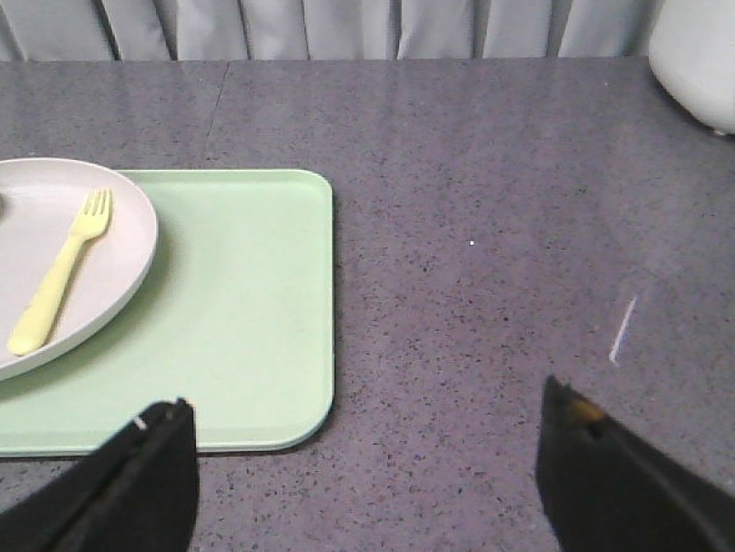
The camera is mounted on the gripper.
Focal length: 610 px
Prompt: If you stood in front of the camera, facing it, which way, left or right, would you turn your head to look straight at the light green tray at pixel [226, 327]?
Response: Right.

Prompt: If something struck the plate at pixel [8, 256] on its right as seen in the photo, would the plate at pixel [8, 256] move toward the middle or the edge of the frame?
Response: The edge.

